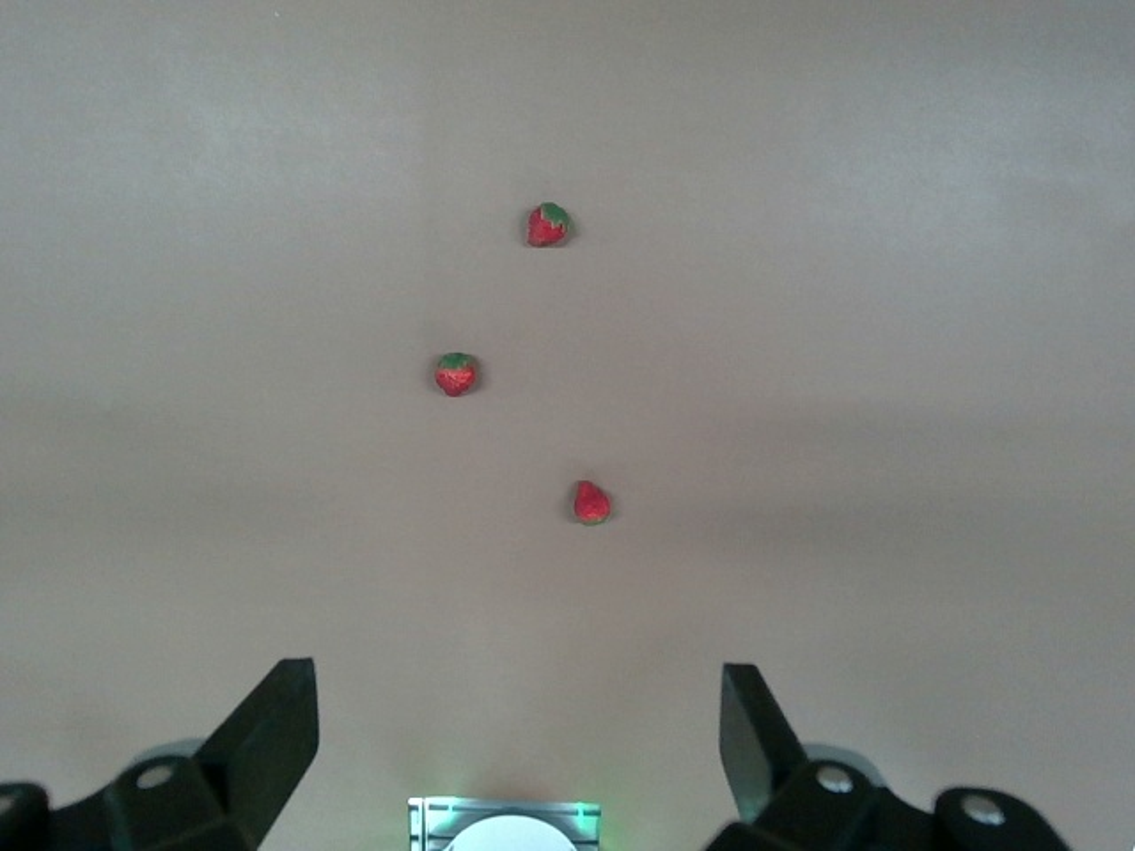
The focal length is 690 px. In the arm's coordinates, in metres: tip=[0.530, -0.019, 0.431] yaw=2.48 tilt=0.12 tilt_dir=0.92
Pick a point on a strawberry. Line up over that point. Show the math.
Strawberry: pixel (454, 373)
Spot straight below the gripper: (552, 378)
Gap right in the picture ≈ -0.078 m
Gap up in the picture ≈ 0.011 m
Picture right, in the arm's axes = (cos(yaw), sin(yaw)) = (cos(2.48), sin(2.48)) = (-0.789, 0.614)
Picture up, in the arm's axes = (-sin(yaw), cos(yaw)) = (-0.614, -0.789)
Move = gap right × picture right + gap up × picture up = -0.078 × (-0.789, 0.614) + 0.011 × (-0.614, -0.789) = (0.055, -0.057) m
Goal = tip + move = (0.530, -0.019) + (0.055, -0.057) = (0.585, -0.076) m
Length of the move = √(0.055² + (-0.057)²) = 0.079 m
Lined up before the move (within 0.02 m)? 0.079 ≥ 0.02, so no
